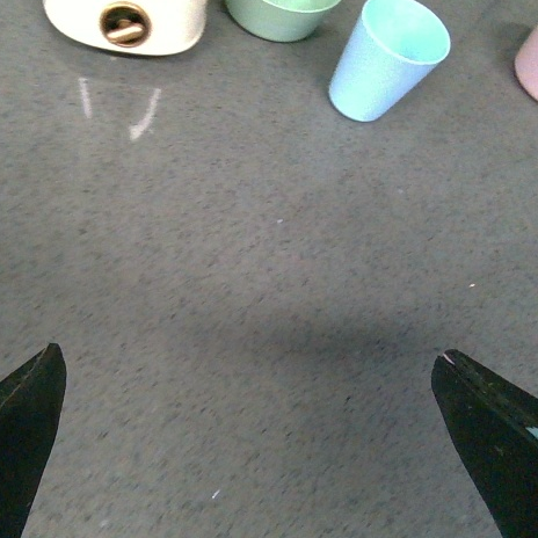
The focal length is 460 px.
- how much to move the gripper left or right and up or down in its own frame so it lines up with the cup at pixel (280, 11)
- In the gripper's frame, pointing the fingers straight at the cup at pixel (280, 11) calls for a shift of 0.059 m to the right and 0.062 m up.
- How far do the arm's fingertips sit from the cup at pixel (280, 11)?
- From the end effector fingertips to the cup at pixel (280, 11) it is 0.393 m.
